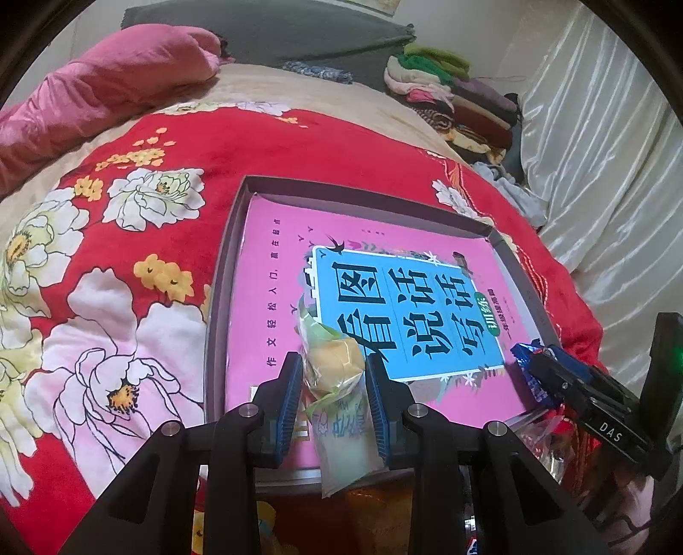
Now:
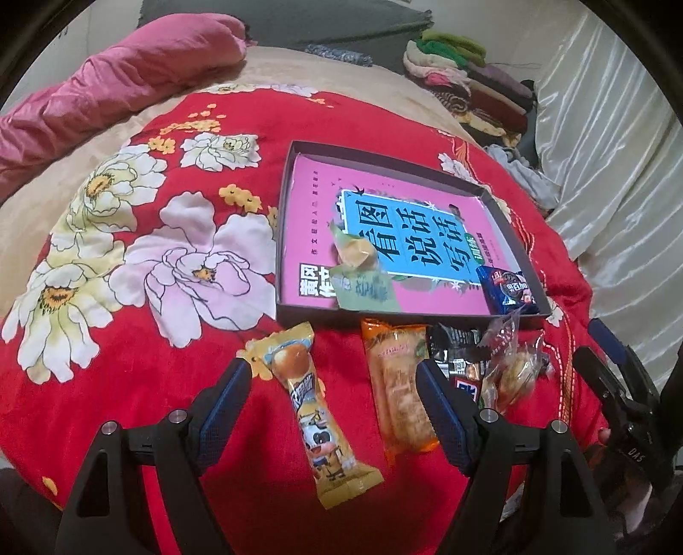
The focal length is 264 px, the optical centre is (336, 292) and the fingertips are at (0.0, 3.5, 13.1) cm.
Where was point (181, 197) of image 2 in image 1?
[91, 275]
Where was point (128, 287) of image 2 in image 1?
[43, 409]
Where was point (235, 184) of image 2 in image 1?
[157, 254]
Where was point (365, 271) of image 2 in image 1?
[348, 396]
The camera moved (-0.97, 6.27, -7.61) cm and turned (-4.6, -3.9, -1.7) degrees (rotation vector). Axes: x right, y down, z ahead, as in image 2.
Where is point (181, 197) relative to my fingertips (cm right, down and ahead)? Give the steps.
Match in image 1: (91, 275)
Lens distortion: too large to triangulate
Depth by eye ~ 20.4 cm
Right of the camera ~ -14.4 cm
Down from the camera ~ -8.9 cm
From the fingertips = (right, down, depth) - fingertips = (-14.4, -8.9, 20.4) - (0.0, 3.5, 13.1) = (-14.4, -12.4, 7.3) cm
Between the fingers? no
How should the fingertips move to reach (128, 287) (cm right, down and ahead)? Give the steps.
Match in image 1: (43, 409)
Lens distortion: too large to triangulate
Depth by eye ~ 15.9 cm
Right of the camera ~ -16.2 cm
Down from the camera ~ -0.4 cm
From the fingertips = (right, down, depth) - fingertips = (-16.2, -0.4, 15.9) - (0.0, 3.5, 13.1) = (-16.2, -3.9, 2.8) cm
Between the fingers? no
